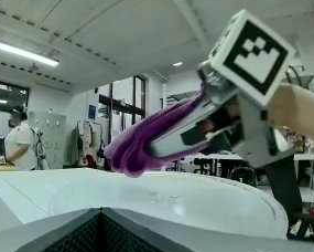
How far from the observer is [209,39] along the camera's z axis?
8.942 feet

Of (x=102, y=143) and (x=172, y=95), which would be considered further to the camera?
(x=102, y=143)

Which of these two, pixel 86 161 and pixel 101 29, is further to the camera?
pixel 86 161

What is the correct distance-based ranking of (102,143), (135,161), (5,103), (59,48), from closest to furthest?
(135,161), (59,48), (5,103), (102,143)

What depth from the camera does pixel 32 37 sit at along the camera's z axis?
1.87 metres

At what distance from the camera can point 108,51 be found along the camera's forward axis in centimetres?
302.3

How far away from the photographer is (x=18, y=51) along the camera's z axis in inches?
73.25

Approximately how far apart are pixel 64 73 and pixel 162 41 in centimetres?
260.6

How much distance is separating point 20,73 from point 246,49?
469.7 centimetres

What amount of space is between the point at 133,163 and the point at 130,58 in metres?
3.48

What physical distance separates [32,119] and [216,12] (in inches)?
163.61

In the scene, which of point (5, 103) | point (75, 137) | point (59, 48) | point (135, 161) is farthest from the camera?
point (75, 137)

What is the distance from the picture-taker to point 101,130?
5.19m

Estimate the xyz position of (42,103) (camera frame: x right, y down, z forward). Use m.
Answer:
(-3.034, -0.649, 3.731)

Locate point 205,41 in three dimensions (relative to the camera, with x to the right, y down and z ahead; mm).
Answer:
(821, -1308, 2594)

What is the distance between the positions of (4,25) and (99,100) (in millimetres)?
3778

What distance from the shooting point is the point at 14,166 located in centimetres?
150.5

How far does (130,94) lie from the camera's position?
580.4 cm

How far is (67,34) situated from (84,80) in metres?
2.07

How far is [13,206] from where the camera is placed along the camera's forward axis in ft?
0.38

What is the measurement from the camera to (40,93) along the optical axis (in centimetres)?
368.1

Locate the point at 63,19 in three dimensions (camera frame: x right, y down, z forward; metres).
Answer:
(-1.262, -1.618, 1.936)
